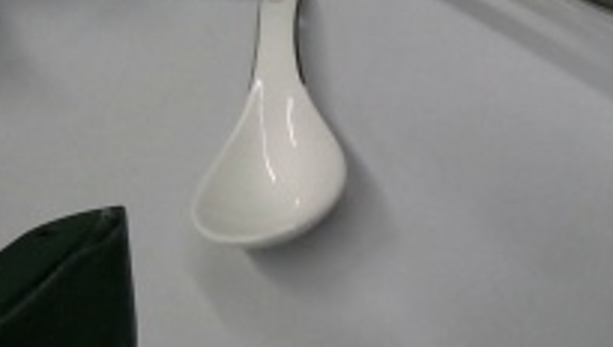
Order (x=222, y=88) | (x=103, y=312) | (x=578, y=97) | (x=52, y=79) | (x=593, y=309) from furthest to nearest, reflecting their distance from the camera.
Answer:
(x=52, y=79) → (x=222, y=88) → (x=578, y=97) → (x=593, y=309) → (x=103, y=312)

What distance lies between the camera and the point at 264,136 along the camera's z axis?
20.1 cm

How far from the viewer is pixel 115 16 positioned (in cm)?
28.4

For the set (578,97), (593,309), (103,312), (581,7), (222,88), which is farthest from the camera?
(222,88)

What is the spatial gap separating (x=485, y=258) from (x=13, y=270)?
12.0cm

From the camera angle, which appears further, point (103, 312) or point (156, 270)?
point (156, 270)

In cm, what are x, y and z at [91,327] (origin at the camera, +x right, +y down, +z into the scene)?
(-2.4, 1.8, 7.7)

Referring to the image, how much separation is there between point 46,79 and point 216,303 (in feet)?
0.455

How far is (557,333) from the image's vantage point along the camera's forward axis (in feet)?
0.478

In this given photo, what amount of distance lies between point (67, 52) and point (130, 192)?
0.304 feet

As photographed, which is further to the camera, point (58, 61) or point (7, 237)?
point (58, 61)

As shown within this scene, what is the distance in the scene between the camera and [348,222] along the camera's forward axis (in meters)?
0.183

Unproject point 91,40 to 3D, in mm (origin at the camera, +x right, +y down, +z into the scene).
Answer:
(-87, -54, 277)

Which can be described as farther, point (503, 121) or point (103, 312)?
point (503, 121)

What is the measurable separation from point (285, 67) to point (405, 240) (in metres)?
0.073

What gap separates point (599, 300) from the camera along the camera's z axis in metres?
0.147

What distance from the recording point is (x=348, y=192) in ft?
0.622

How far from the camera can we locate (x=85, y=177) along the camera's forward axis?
0.224 m

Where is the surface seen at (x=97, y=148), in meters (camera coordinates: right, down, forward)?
(-0.071, -0.009, 0.232)

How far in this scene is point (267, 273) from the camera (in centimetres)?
17.9

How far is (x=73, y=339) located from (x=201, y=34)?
200 mm

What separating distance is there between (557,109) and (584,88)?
0.039ft

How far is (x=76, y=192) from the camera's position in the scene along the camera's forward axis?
0.221 meters
